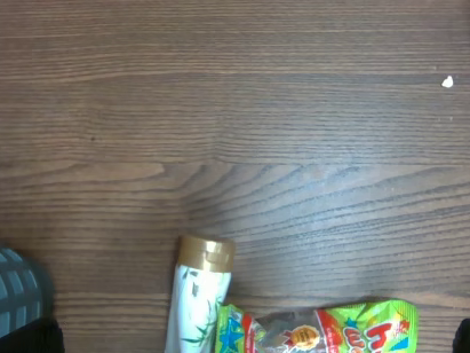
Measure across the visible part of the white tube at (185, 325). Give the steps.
Actual span ≈ 4.0 cm
Edge pixels: (168, 322), (214, 332)
Span in pixels = √((214 − 168)² + (332 − 322)²) = 47 px
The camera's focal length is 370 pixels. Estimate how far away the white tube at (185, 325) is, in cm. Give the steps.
Depth = focal length × actual span / span in pixels = 370 × 4.0 / 47 = 31.5 cm
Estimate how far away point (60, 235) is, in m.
0.35
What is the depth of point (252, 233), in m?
0.35
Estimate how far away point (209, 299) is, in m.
0.30
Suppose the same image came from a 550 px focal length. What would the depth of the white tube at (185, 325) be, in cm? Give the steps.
Depth = focal length × actual span / span in pixels = 550 × 4.0 / 47 = 46.8 cm
